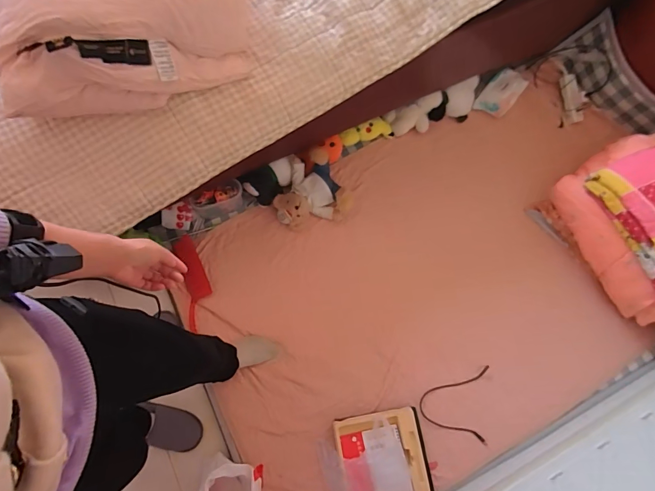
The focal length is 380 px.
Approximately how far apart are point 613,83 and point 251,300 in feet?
5.275

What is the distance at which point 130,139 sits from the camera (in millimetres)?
962

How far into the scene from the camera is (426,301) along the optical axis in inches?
56.30

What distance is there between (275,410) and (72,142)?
96.9 centimetres

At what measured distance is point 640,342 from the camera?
1303 mm

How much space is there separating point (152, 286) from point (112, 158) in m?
0.532

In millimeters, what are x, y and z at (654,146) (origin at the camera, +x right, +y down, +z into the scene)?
(1027, -313, 1233)

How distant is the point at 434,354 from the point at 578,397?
46.3cm

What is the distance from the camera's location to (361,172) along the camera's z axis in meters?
1.517

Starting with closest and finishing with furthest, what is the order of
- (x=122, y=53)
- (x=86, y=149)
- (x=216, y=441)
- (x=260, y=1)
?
1. (x=122, y=53)
2. (x=86, y=149)
3. (x=260, y=1)
4. (x=216, y=441)

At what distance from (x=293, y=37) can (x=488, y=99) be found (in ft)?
3.123

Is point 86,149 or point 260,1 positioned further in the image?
point 260,1

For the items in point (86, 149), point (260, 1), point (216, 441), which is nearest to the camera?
point (86, 149)

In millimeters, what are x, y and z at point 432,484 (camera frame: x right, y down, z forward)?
(310, 710, 1139)

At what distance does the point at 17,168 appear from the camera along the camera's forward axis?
909 millimetres

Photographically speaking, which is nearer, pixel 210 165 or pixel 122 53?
pixel 122 53

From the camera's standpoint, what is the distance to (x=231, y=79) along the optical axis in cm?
100.6

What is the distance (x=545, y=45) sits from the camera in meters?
1.596

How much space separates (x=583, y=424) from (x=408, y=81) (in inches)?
46.67

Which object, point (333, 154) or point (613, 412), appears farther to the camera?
point (333, 154)

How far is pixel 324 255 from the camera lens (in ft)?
4.706

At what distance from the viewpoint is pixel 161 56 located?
887 mm

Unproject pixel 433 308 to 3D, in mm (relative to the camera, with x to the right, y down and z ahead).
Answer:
(386, 234, 1409)
